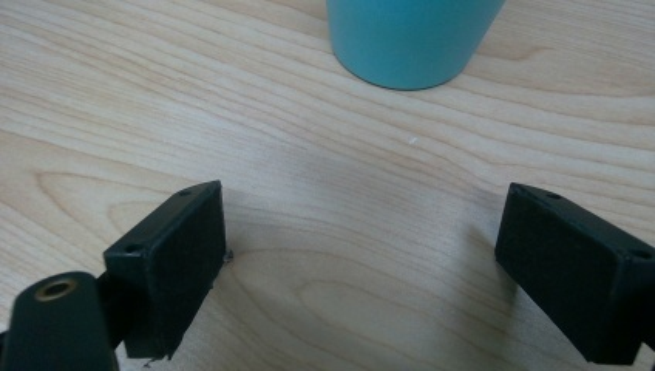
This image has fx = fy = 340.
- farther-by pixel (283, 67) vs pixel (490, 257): 0.036m.
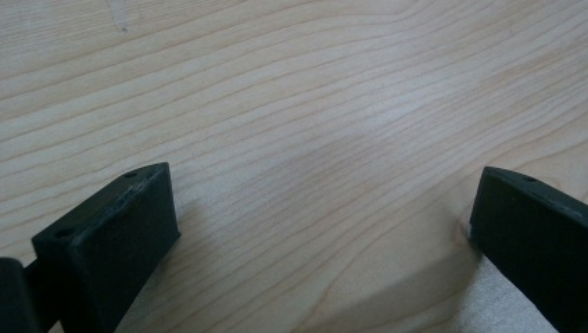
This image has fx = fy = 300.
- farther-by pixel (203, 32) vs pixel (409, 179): 0.027m.
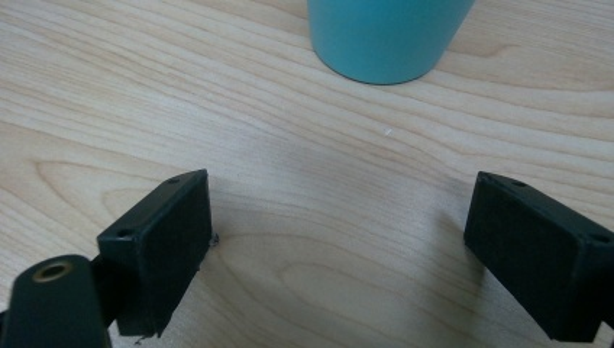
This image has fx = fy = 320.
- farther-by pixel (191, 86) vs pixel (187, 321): 0.040m.
